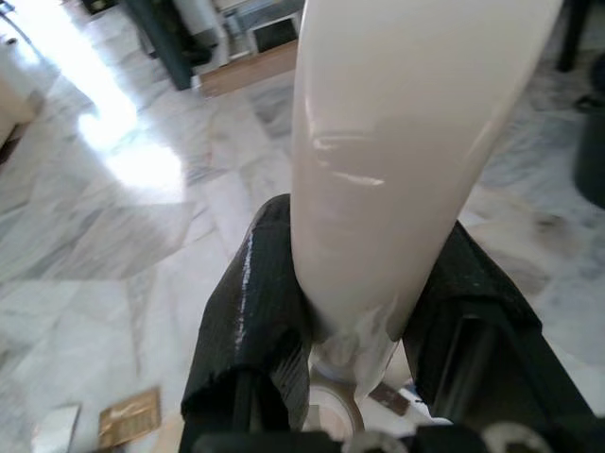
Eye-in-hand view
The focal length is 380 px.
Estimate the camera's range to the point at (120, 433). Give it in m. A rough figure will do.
0.80 m.
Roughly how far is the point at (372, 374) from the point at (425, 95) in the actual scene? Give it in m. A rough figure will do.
0.06 m.
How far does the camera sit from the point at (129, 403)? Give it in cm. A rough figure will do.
84 cm.
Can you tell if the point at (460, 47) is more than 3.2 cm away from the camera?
Yes.
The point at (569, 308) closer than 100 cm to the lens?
Yes.
